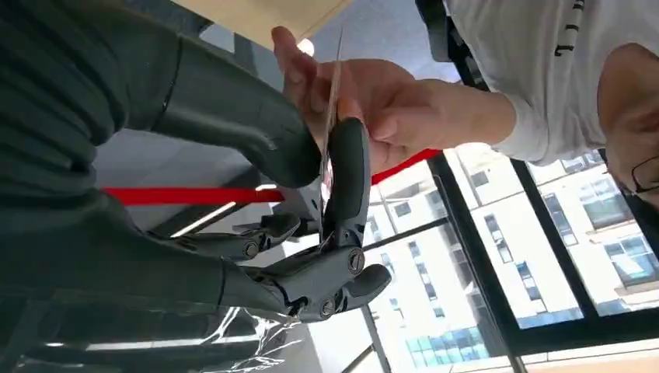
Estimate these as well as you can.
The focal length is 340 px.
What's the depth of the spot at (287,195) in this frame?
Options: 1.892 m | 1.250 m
1.250 m
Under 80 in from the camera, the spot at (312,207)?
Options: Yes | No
Yes
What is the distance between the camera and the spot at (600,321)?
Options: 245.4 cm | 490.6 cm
245.4 cm
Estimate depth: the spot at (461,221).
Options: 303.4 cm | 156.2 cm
303.4 cm
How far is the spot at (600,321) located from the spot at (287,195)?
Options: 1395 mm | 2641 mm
2641 mm
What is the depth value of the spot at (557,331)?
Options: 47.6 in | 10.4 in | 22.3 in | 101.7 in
101.7 in
